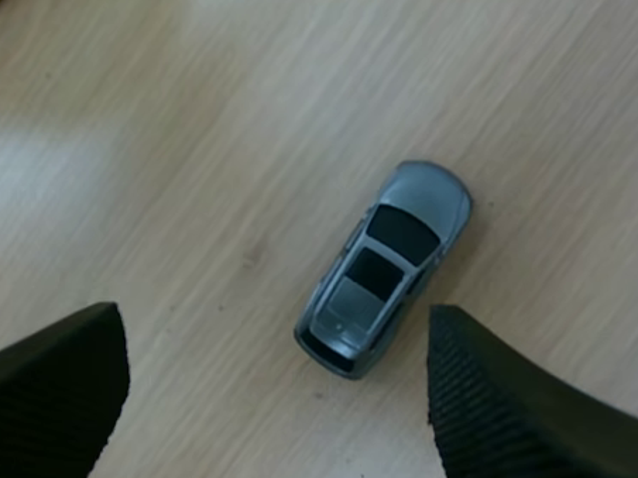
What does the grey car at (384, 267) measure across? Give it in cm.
roughly 2.5 cm

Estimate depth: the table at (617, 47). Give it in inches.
It's 6.6 in away.

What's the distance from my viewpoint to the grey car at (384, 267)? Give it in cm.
Somewhere near 15.1 cm.

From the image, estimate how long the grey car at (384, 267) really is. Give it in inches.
Probably 2.6 in.

